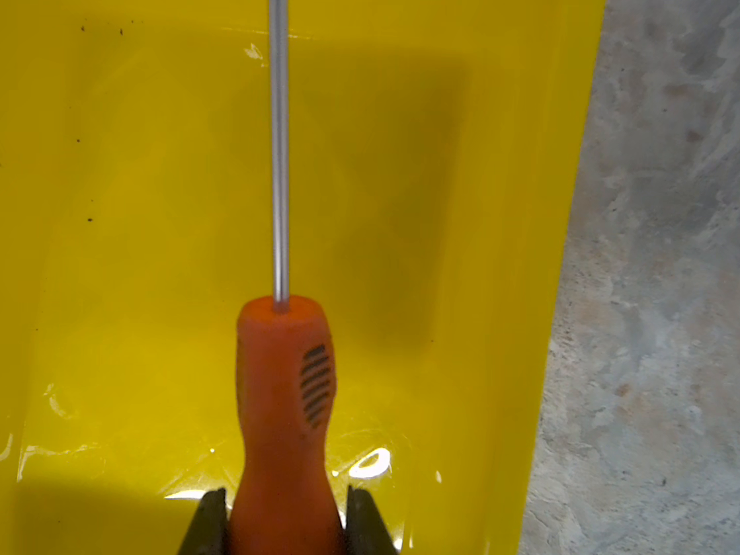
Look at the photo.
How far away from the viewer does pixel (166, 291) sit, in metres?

0.164 m or so.

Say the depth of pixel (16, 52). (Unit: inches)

Roughly 5.0 in.

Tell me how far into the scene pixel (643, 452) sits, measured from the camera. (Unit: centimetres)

About 18.9 cm.

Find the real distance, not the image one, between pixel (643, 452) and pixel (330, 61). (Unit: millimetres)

Close to 180 mm.

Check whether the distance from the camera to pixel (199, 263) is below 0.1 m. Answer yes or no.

no

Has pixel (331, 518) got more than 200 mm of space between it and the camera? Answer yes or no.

no

